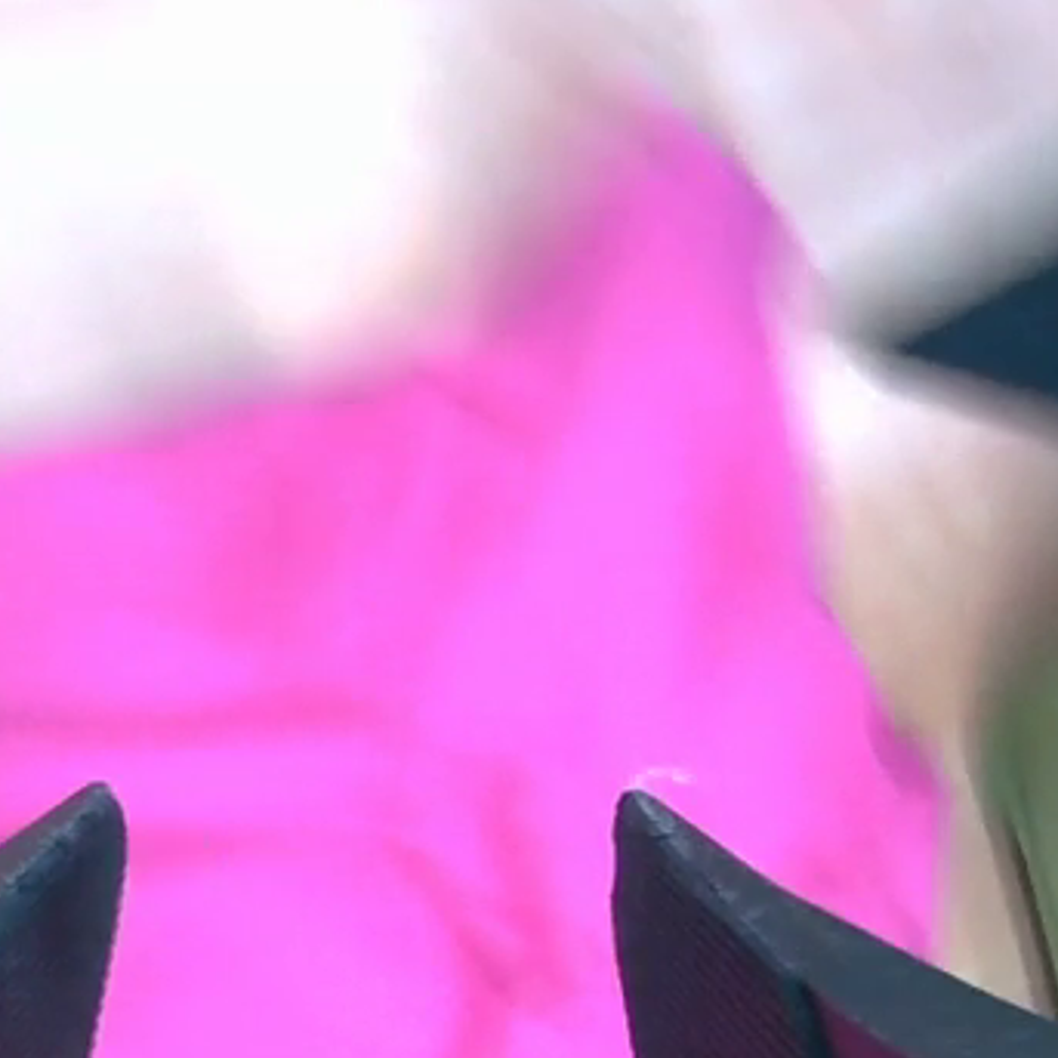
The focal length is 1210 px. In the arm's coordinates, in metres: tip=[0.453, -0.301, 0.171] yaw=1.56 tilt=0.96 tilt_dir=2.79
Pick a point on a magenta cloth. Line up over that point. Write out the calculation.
Magenta cloth: pixel (368, 636)
Going straight down, the gripper lands at: (86, 752)
Error right in the picture ≈ 0.076 m
Error up in the picture ≈ 0.029 m
Picture right, in the arm's axes = (cos(yaw), sin(yaw)) = (cos(1.56), sin(1.56)) = (0.011, 1.000)
Picture up, in the arm's axes = (-sin(yaw), cos(yaw)) = (-1.000, 0.011)
Move = error right × picture right + error up × picture up = 0.076 × (0.011, 1.000) + 0.029 × (-1.000, 0.011) = (-0.028, 0.076) m
New position = tip + move = (0.453, -0.301) + (-0.028, 0.076) = (0.425, -0.225) m
Distance to move = √((-0.028)² + 0.076²) = 0.081 m
Already lined up (within 0.02 m)? 0.081 ≥ 0.02, so no
